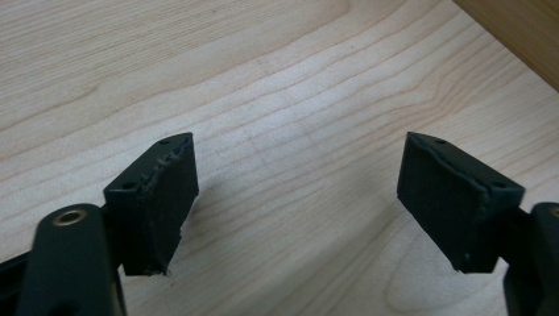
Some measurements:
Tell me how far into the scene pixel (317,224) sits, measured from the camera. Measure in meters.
about 0.10 meters
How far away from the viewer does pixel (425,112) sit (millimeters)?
about 123 millimeters
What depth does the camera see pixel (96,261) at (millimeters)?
about 50 millimeters
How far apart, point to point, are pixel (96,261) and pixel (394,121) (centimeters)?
about 11 centimeters
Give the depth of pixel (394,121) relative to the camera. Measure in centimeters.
about 12 centimeters
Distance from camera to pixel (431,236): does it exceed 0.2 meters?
nope
